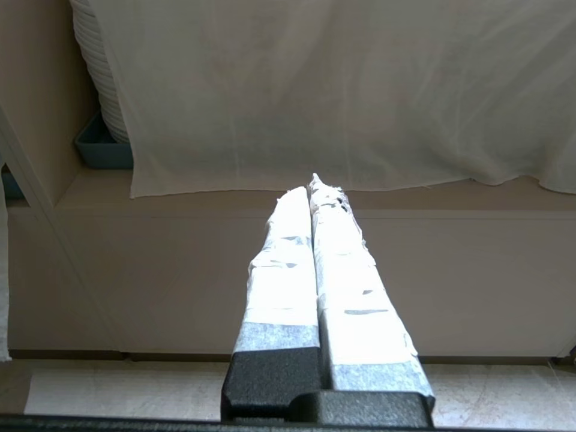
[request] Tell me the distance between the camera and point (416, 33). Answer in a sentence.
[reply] I'd say 427mm.
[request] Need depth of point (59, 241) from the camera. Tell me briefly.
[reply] Roughly 509mm.
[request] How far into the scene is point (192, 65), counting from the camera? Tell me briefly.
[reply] Estimated at 444mm.
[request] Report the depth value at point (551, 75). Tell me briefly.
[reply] 454mm or so.
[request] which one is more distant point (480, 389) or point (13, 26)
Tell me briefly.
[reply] Point (480, 389), I'd say.
